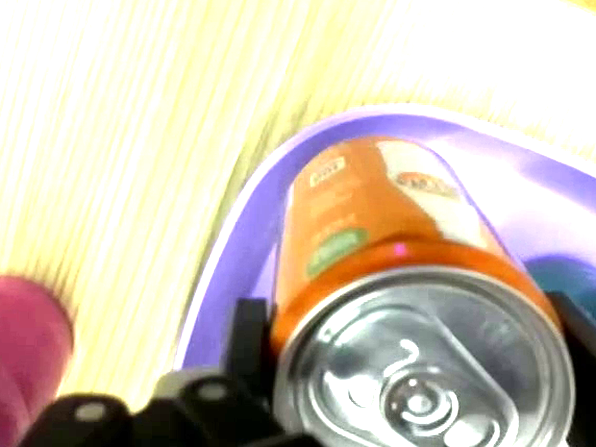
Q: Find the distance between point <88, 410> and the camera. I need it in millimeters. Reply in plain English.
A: Close to 112 mm.
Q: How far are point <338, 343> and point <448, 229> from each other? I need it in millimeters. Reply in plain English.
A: Somewhere around 31 mm.
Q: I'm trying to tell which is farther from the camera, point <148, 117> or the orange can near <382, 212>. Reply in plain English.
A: Point <148, 117> is deeper.
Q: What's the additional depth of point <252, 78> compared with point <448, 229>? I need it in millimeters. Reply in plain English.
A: It's 149 mm farther away.
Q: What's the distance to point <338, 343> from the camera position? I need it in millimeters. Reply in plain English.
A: Close to 139 mm.
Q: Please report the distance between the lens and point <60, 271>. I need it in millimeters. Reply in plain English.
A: I'd estimate 315 mm.
